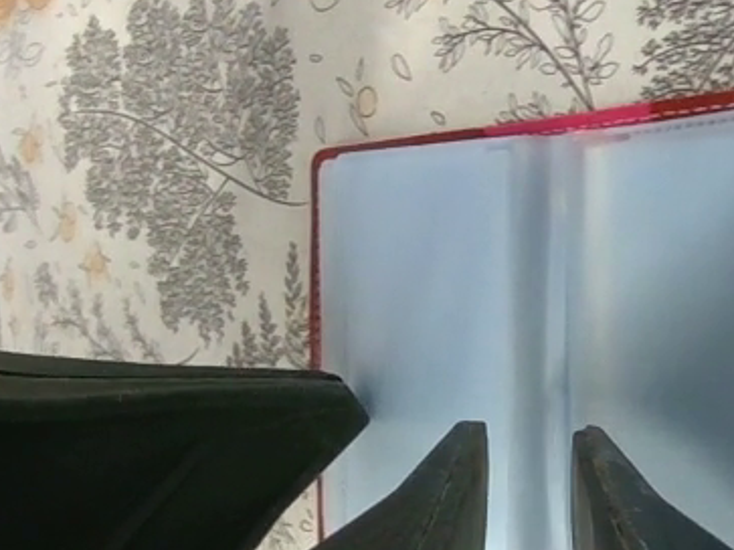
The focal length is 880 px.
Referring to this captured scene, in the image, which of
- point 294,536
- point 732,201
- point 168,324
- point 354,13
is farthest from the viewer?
point 168,324

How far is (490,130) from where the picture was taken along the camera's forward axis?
7.33 inches

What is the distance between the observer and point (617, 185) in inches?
5.98

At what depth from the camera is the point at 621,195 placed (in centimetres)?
15.1

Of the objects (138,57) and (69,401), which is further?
(138,57)

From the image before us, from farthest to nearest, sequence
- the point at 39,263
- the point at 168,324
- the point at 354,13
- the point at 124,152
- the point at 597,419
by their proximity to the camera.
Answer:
1. the point at 39,263
2. the point at 124,152
3. the point at 168,324
4. the point at 354,13
5. the point at 597,419

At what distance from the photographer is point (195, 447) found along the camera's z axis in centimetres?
17.6

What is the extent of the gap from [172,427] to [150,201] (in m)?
0.146

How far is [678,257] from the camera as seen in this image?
0.141m

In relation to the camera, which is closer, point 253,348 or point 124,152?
point 253,348

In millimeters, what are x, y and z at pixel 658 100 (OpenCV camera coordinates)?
(52, -32, 152)

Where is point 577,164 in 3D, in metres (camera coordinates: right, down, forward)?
(0.039, -0.020, 0.159)

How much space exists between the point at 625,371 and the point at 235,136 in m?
0.152

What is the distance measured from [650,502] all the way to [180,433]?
0.101m

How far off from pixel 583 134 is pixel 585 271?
1.00 inches

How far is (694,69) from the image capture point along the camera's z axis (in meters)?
0.148

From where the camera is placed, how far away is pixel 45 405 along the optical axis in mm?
154

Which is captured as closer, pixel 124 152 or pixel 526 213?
pixel 526 213

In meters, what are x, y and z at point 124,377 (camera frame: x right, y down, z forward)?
(-0.044, 0.019, 0.173)

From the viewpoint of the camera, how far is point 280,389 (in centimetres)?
18.6

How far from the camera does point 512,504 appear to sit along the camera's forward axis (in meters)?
0.169

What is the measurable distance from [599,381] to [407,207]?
0.201 feet

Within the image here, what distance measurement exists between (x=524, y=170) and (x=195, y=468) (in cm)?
8.6
